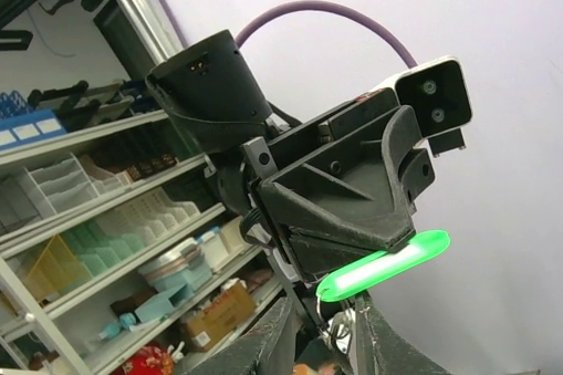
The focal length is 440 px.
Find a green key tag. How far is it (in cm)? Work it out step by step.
Position in the image: (379, 266)
Endpoints: (316, 295), (447, 234)
Size in pixels = sqrt((447 - 316)^2 + (295 - 234)^2) = 145 px
Physical size ≈ 4.8 cm
Depth = focal length * physical size / size in pixels = 440 * 4.8 / 145 = 14.6 cm
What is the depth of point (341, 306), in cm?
54.9
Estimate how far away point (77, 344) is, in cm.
211.6
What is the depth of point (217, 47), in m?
0.254
